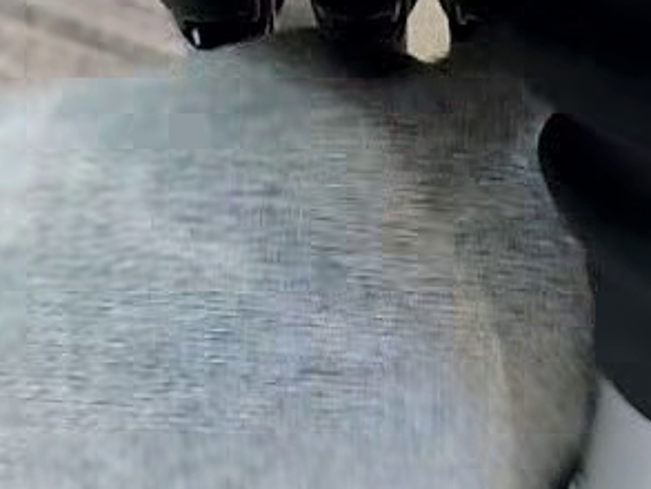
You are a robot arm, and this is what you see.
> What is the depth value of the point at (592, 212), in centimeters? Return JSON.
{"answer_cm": 7.9}
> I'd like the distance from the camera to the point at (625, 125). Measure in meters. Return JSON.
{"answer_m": 0.070}
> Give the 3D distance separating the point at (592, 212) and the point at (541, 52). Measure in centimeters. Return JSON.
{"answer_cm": 1.9}
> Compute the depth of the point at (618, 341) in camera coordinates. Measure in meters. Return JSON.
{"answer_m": 0.082}
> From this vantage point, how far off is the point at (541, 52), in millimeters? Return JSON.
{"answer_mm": 76}
